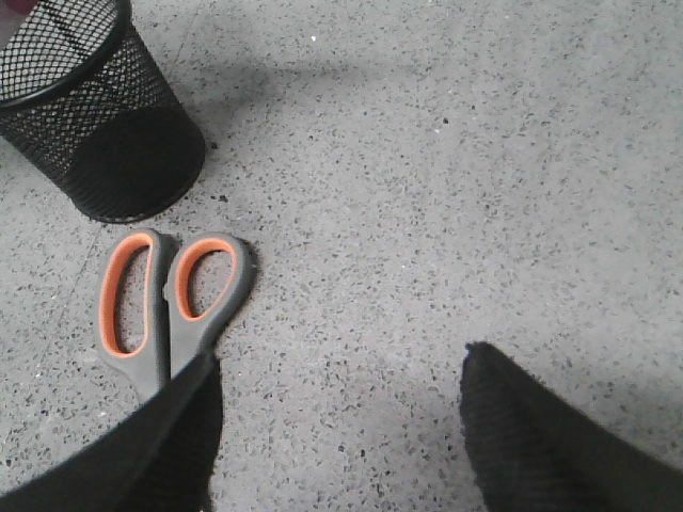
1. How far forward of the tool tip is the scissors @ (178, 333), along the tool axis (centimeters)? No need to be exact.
11
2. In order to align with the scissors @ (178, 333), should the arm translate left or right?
left
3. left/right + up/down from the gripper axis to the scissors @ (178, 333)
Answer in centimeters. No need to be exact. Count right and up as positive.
-8, -5
